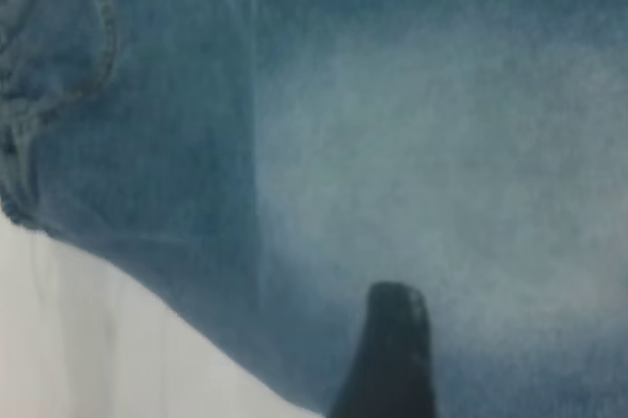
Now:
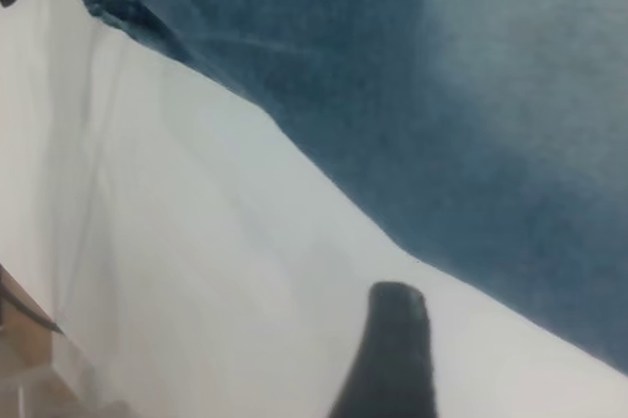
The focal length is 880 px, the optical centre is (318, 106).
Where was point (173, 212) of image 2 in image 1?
[127, 389]
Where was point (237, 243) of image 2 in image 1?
[185, 410]
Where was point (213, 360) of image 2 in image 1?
out of view
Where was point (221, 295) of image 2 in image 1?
out of view
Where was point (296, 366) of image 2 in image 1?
out of view
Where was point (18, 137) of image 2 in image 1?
out of view
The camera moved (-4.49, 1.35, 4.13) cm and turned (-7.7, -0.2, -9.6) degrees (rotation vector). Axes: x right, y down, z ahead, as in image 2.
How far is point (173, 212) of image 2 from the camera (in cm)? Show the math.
Match in image 1: (127, 389)
Lens distortion: small
With the camera's turn undone = (127, 389) rotated by (7.7, 0.2, 9.6) degrees = (103, 230)
Parallax in x = 103 - 173 = -70 px
Pixels from centre = 103 - 318 = -215 px
Depth = (focal length · move right - pixels from centre · move ahead) / parallax = (880 · (-4.49) - (-215) · 4.13) / (-70) = (-3951.2 - (-887.95)) / (-70) = -3063.25 / (-70) = 43.8 cm
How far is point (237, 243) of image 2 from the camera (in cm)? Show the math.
Match in image 1: (185, 410)
Lens distortion: small
With the camera's turn undone = (185, 410) rotated by (7.7, 0.2, 9.6) degrees = (155, 258)
Parallax in x = 155 - 237 = -82 px
Pixels from centre = 155 - 318 = -163 px
Depth = (focal length · move right - pixels from centre · move ahead) / parallax = (880 · (-4.49) - (-163) · 4.13) / (-82) = (-3951.2 - (-673.19)) / (-82) = -3278.01 / (-82) = 40.0 cm
